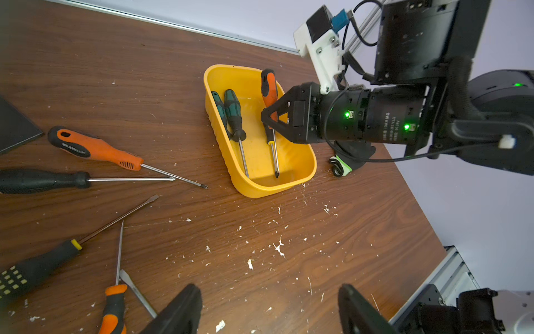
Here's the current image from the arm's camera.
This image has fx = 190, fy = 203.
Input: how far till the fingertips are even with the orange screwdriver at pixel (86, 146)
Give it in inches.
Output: 7
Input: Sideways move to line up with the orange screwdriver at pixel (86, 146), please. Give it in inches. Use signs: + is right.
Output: -9
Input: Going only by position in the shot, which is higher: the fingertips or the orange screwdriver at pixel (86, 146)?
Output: the orange screwdriver at pixel (86, 146)
